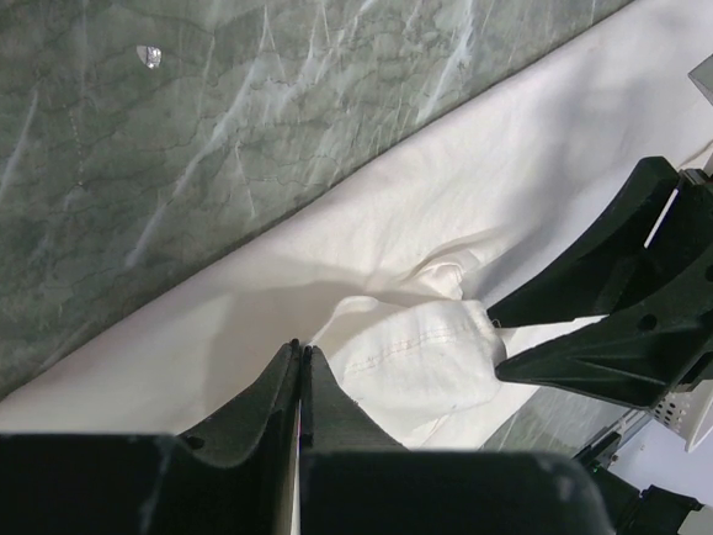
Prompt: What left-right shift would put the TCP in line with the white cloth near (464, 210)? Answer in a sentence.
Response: The TCP must translate sideways to align with the white cloth near (464, 210), by 80 millimetres right.

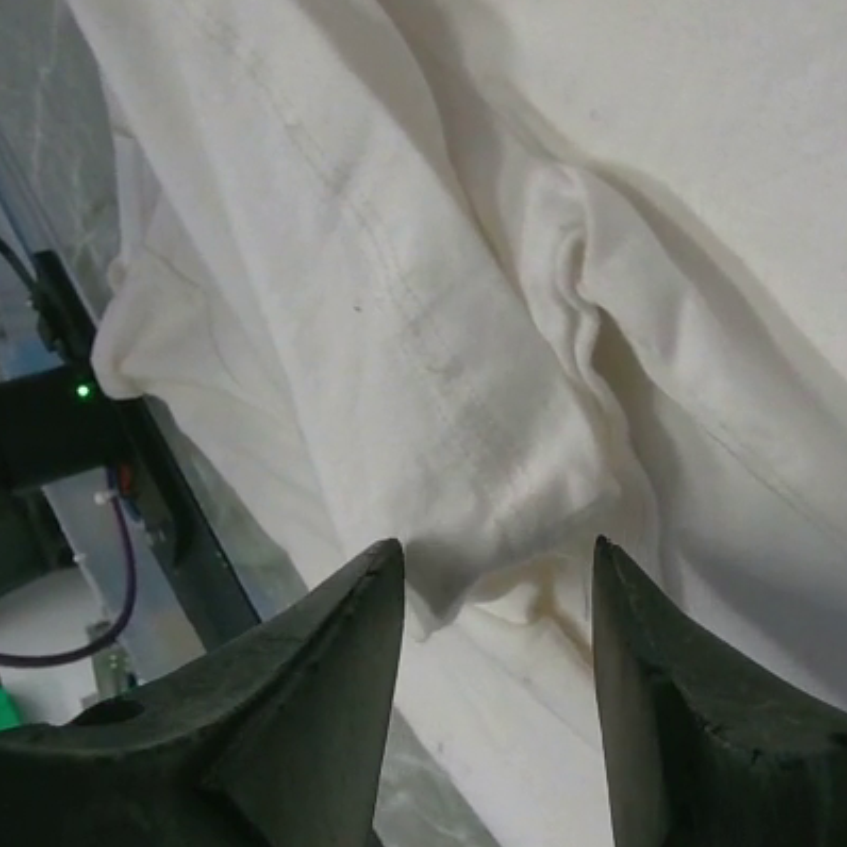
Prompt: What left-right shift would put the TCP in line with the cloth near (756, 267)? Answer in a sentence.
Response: The TCP must translate sideways to align with the cloth near (756, 267), by 37 millimetres right.

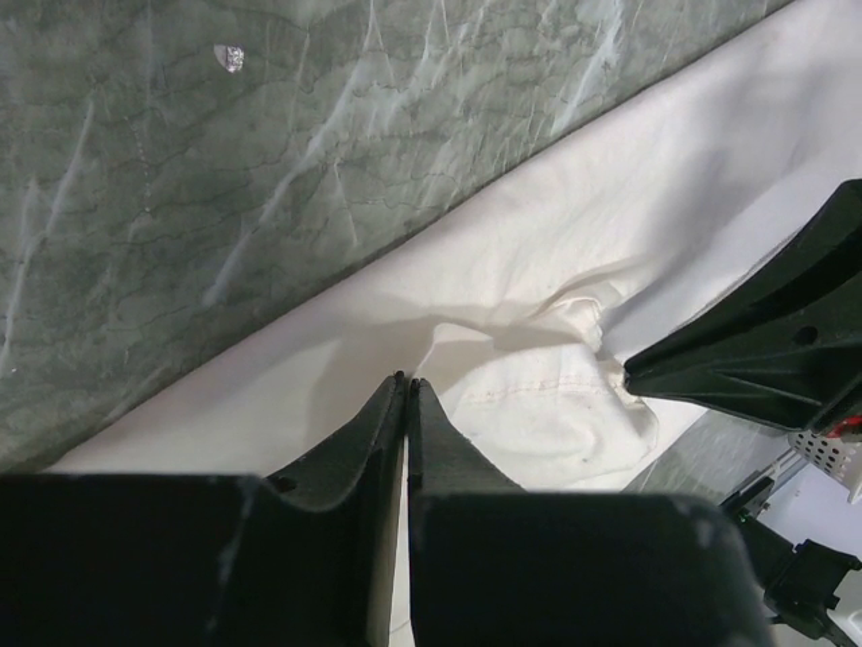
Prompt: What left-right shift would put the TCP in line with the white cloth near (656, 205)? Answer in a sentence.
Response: The TCP must translate sideways to align with the white cloth near (656, 205), by 115 millimetres right.

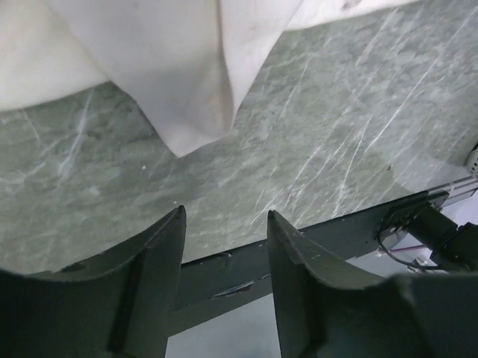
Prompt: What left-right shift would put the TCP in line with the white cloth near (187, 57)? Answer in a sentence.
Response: The TCP must translate sideways to align with the white cloth near (187, 57), by 24 millimetres left.

